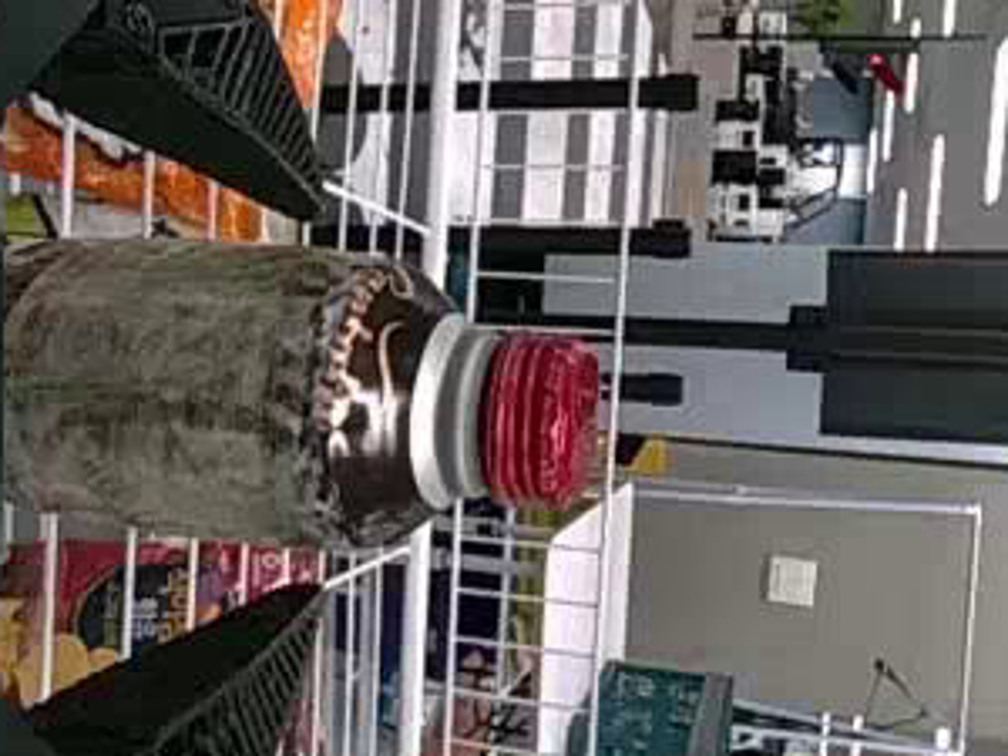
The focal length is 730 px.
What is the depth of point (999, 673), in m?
1.836
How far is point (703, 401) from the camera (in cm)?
199.1
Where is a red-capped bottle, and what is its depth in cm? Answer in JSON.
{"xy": [263, 394], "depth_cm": 12.9}
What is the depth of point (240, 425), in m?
0.130
